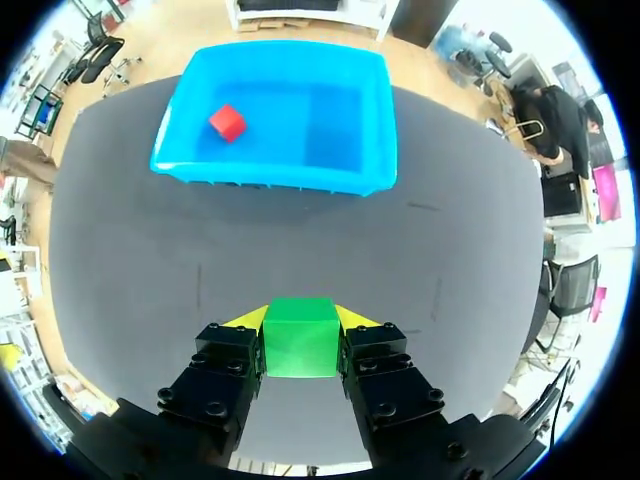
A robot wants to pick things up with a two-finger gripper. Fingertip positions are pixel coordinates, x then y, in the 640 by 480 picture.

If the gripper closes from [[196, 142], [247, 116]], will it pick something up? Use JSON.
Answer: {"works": false, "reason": "blocked"}

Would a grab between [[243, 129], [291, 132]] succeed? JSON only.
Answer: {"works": false, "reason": "finger_hits_object"}

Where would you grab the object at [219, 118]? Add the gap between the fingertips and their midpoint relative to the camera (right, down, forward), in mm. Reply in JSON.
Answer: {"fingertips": [[213, 142], [247, 113]], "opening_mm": 53, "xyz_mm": [-93, -126, 218]}

